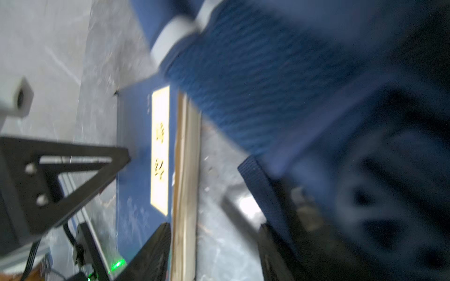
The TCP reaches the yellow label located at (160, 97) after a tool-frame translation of 4.7 centimeters to the left, 5.7 centimeters up and 7.9 centimeters forward.
